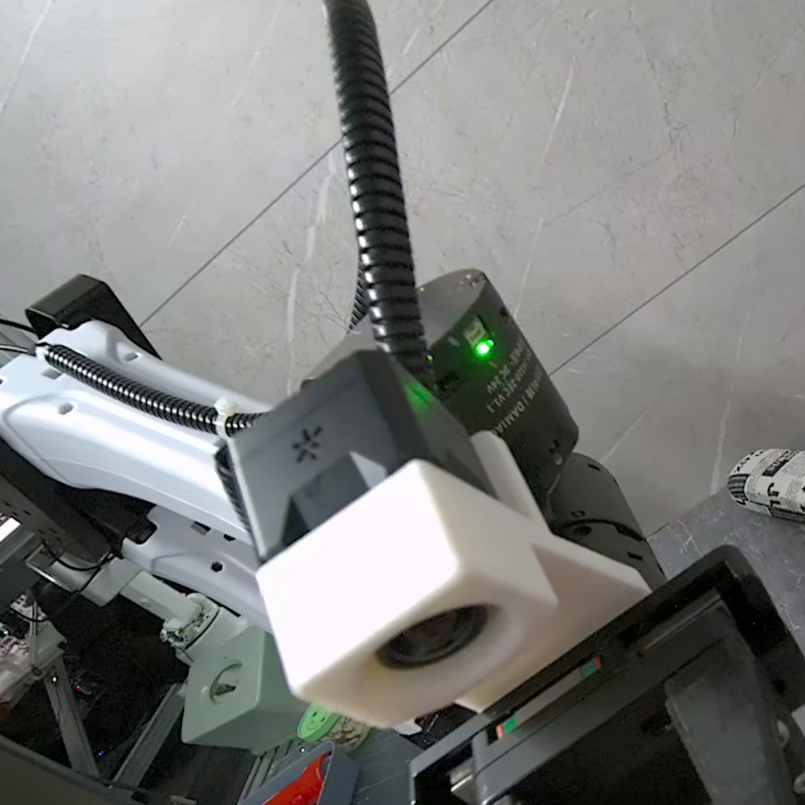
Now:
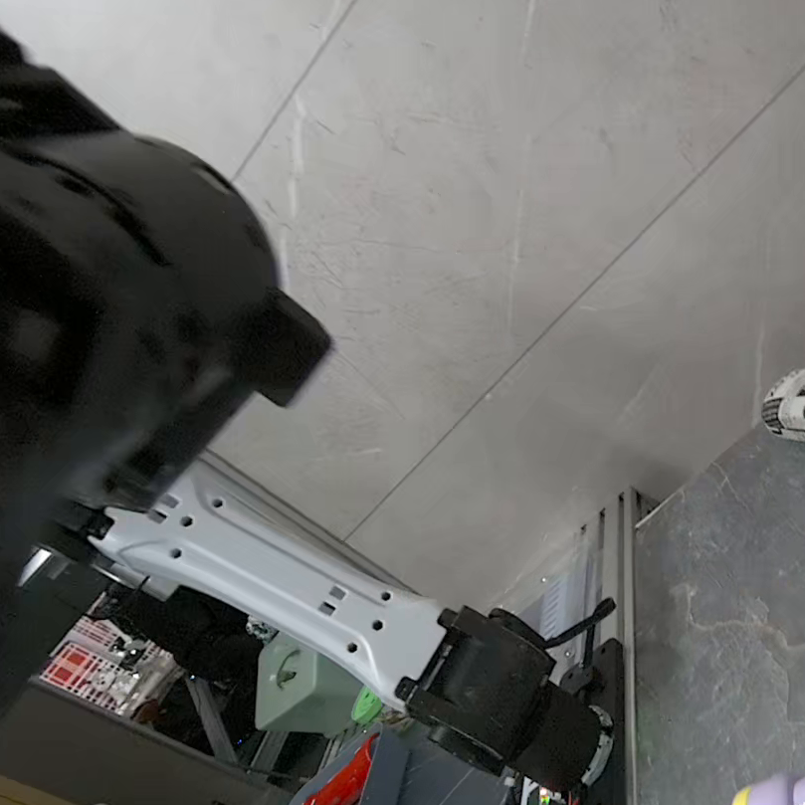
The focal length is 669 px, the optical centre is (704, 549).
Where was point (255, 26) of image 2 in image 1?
[300, 92]
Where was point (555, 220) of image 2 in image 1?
[555, 293]
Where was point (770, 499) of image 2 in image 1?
hidden
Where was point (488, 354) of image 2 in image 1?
hidden
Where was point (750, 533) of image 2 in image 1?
hidden
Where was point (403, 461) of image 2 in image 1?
hidden
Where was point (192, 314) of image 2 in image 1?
moved
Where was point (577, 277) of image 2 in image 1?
[568, 343]
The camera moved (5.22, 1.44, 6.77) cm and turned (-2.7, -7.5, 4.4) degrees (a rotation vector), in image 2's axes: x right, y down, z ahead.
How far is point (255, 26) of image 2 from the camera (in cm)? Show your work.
Match in image 1: (300, 92)
Lens distortion: small, but non-square pixels can throw off triangulation
Estimated depth ≈ 49.3 cm
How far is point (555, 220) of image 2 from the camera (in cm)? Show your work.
Match in image 1: (555, 293)
Lens distortion: small, but non-square pixels can throw off triangulation
Estimated depth ≈ 58.9 cm
